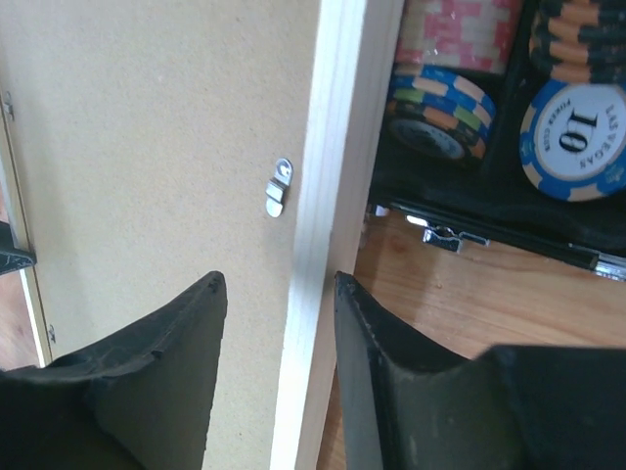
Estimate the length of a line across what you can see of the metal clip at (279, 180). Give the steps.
Physical size: about 2.5 cm
Edges: (269, 215), (286, 158)
Size in the image = sqrt((286 - 269)^2 + (215 - 158)^2) = 59 px
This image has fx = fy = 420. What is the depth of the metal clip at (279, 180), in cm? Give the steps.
Distance from the camera = focal length * physical size / size in the image = 420 * 2.5 / 59 = 17.8 cm
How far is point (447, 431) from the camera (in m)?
0.046
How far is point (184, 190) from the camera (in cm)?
21.0
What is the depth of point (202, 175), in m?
0.197
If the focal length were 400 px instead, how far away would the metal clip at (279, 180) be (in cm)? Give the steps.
Distance from the camera = focal length * physical size / size in the image = 400 * 2.5 / 59 = 16.9 cm
